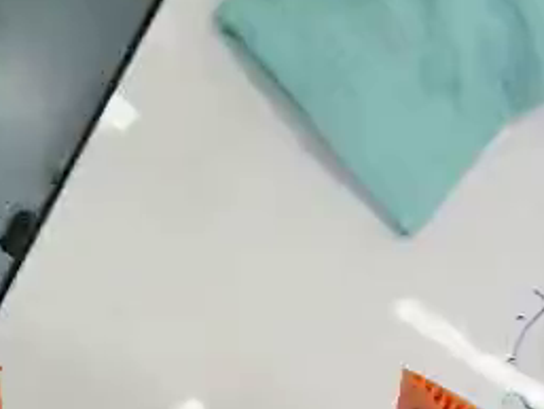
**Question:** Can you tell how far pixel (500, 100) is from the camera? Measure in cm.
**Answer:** About 30.8 cm.

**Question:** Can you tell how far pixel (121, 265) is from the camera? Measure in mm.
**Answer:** About 222 mm.

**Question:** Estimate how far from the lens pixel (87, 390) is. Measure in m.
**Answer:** About 0.213 m.

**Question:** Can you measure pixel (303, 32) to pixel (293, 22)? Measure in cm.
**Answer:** About 0.7 cm.

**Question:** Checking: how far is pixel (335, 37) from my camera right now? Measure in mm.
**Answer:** About 252 mm.

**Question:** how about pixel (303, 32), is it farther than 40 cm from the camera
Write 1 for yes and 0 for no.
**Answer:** 0

